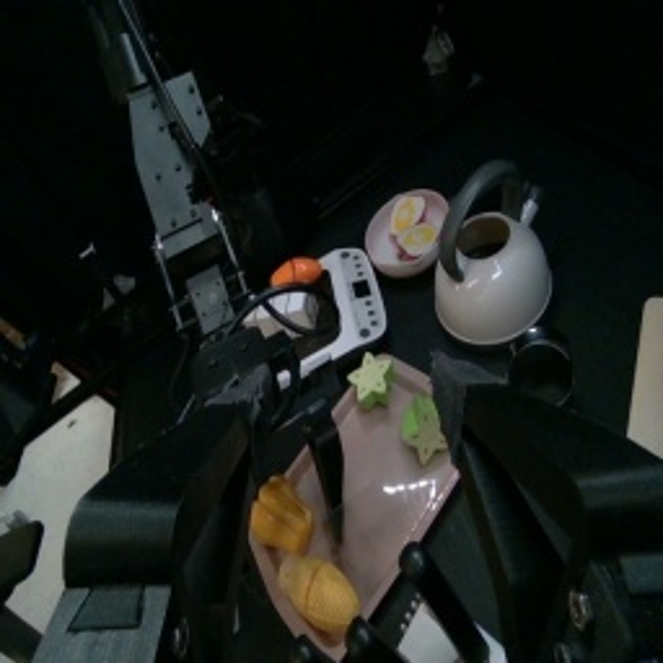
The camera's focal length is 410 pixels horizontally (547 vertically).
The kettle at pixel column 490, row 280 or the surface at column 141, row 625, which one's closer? The surface at column 141, row 625, I think.
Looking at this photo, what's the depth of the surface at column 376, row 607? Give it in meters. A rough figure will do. 0.34 meters, roughly.
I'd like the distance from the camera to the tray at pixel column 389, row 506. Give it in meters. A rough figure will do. Roughly 0.39 meters from the viewpoint.
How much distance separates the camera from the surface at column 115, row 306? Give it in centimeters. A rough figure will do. The camera is 80 centimeters from the surface at column 115, row 306.
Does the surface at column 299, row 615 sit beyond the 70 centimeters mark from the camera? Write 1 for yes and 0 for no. 0
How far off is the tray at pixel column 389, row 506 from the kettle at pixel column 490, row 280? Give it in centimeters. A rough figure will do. 19 centimeters or so.
